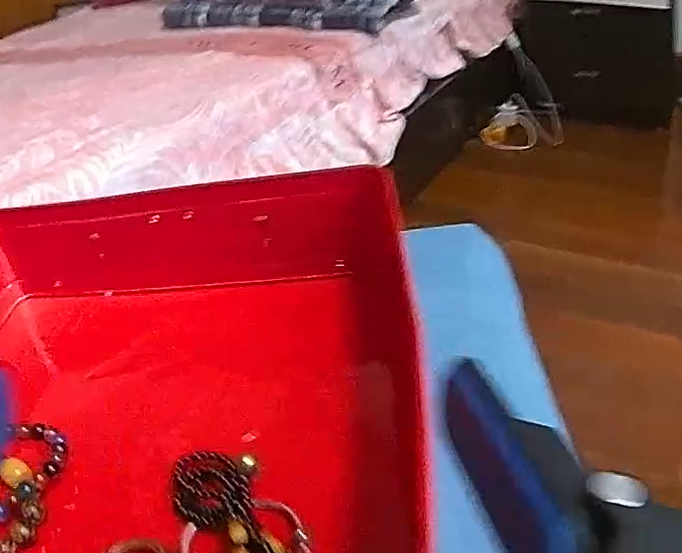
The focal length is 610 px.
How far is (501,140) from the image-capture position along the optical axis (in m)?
1.724

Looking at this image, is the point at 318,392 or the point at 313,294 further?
the point at 313,294

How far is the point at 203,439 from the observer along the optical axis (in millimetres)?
259

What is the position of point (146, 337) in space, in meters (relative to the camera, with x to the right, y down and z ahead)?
(-0.106, 0.035, 0.323)

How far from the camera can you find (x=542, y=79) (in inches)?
69.57

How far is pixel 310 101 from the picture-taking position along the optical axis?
1.038 m

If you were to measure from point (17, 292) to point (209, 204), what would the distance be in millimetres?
148

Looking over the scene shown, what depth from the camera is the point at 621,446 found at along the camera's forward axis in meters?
0.818

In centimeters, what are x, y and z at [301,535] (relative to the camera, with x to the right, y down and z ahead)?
(-1.1, 9.8, 21.3)

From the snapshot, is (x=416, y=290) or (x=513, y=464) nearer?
(x=513, y=464)

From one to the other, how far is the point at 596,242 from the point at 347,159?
0.595 meters

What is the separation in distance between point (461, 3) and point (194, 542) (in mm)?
1649

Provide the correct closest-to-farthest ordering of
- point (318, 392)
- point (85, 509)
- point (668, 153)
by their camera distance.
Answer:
point (85, 509) → point (318, 392) → point (668, 153)

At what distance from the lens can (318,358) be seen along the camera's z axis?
300 mm

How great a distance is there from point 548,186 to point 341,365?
131.8 centimetres

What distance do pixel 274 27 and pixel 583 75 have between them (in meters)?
1.013

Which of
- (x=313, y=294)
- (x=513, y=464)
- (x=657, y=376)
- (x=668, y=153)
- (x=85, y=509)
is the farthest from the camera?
(x=668, y=153)

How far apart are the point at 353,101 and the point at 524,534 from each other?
112.4 cm

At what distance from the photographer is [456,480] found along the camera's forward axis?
0.232m

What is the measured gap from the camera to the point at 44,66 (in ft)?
4.099

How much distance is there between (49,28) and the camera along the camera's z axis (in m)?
1.933

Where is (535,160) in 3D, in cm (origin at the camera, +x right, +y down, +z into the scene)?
(54.6, -30.4, 160.0)

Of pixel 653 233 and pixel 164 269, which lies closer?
pixel 164 269
